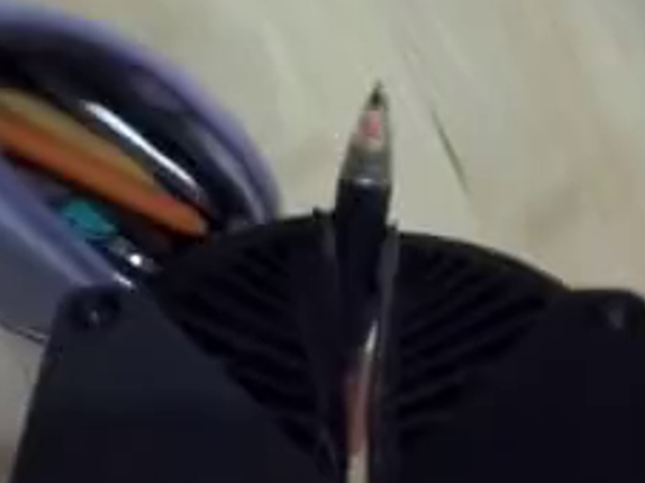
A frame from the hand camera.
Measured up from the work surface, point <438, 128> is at 0 millimetres.
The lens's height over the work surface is 393 millimetres.
